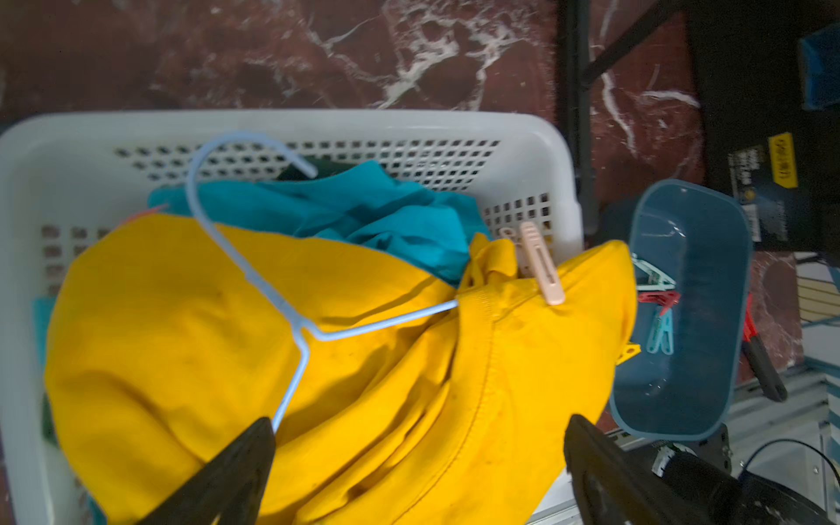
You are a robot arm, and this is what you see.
(1) what move, relative to the hand itself, reaches the turquoise t-shirt seen at (364, 208)
Answer in a sentence.
Solution: The fingertips will meet the turquoise t-shirt seen at (364, 208) after a gripper-frame move of 2 inches to the left, 1 inch up and 6 inches forward.
